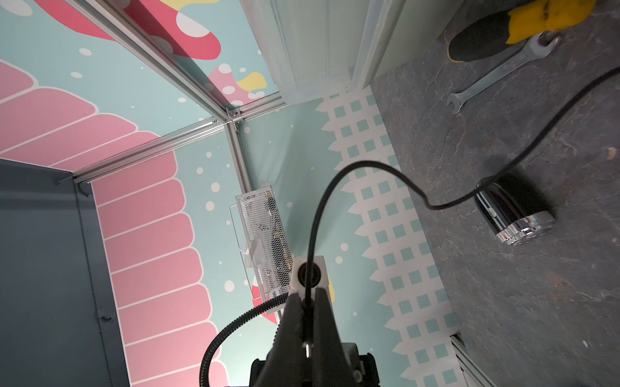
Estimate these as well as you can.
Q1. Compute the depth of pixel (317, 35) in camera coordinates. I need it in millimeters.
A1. 215 mm.

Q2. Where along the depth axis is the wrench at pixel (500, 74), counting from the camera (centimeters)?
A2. 21.4 cm.

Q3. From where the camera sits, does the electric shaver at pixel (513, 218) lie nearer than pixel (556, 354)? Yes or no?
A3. Yes.

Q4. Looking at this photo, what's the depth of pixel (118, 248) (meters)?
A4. 0.705 m.

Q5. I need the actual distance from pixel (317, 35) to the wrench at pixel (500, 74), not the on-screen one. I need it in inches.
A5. 7.3 in.

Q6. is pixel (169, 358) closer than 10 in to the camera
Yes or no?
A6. No.

